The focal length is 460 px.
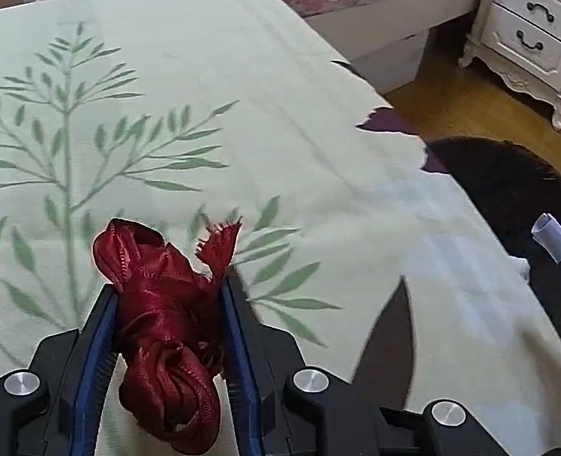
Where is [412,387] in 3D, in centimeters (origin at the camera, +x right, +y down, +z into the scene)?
(5.3, 6.1, 16.6)

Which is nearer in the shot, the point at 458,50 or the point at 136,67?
the point at 136,67

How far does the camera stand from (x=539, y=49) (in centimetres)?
153.8

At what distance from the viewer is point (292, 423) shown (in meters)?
0.07

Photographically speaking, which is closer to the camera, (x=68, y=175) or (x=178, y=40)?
(x=68, y=175)

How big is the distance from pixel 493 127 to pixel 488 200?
50.86 inches

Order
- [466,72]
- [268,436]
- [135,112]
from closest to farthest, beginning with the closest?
[268,436] < [135,112] < [466,72]

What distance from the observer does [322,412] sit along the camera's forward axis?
0.238ft

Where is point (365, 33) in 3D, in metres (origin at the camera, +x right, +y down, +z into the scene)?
(0.243, -0.495, 1.122)

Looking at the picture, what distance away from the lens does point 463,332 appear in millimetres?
188

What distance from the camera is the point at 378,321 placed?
0.597 feet

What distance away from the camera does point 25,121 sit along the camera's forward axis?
0.708ft

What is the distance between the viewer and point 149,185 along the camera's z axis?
0.20m

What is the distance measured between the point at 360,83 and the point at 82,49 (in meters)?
0.19

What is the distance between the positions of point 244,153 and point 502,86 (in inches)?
76.37

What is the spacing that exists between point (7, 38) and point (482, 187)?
0.45 meters

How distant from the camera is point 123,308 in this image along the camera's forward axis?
10.4cm

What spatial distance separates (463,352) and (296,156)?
4.98 inches

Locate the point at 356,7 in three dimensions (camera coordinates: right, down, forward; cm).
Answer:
(20.5, -51.4, 100.7)

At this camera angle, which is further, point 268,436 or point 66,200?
point 66,200

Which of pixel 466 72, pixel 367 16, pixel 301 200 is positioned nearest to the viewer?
pixel 301 200

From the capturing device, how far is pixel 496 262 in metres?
0.22

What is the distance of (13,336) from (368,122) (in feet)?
0.73
